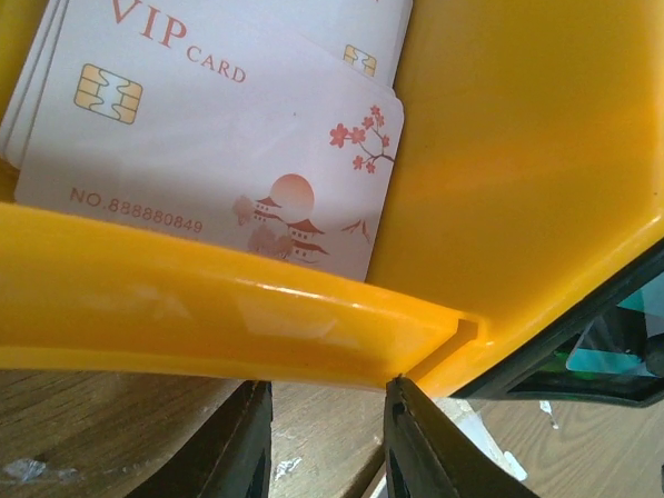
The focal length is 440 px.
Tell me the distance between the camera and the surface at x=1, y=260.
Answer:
2.1 in
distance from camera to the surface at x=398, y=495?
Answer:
3.3 in
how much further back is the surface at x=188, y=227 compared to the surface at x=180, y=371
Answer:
0.9 in
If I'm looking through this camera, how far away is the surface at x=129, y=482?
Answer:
3.7 in
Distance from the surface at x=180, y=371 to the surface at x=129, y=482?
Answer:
1.6 in
